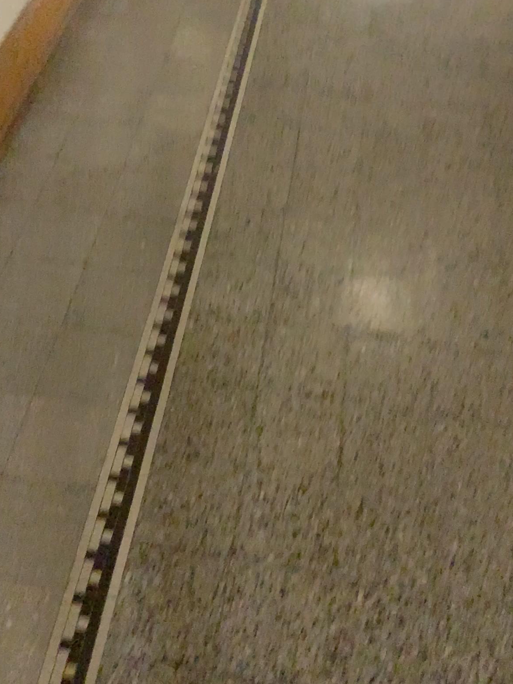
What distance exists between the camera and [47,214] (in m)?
1.93

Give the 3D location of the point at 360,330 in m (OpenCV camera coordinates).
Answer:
(0.26, -0.03, 1.74)

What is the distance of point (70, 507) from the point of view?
1436 mm

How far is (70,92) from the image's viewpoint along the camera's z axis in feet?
7.47

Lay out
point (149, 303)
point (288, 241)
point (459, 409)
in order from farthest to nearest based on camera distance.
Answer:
point (288, 241)
point (149, 303)
point (459, 409)

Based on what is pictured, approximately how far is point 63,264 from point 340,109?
1066mm

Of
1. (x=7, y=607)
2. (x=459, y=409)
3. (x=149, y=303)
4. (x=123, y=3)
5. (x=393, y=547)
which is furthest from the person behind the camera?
(x=123, y=3)

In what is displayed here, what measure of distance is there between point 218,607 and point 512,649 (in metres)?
0.55

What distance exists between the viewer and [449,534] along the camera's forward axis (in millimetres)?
1435

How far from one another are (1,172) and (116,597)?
130 centimetres

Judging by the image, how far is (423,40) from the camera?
8.35ft

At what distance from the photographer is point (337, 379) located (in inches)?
64.8

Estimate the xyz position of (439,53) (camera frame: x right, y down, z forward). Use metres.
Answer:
(0.66, -1.04, 2.50)

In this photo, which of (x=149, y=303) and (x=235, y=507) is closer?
(x=235, y=507)

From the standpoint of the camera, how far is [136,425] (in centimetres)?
155

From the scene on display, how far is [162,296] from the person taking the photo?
177 cm

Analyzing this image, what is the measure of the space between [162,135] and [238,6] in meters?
0.84

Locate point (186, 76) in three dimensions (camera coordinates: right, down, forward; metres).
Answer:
(-0.24, -0.91, 2.35)

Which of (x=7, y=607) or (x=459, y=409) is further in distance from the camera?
(x=459, y=409)

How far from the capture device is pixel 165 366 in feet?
5.42

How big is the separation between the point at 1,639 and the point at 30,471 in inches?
13.0

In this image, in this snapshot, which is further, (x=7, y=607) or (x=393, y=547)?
(x=393, y=547)

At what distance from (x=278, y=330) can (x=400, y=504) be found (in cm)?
51
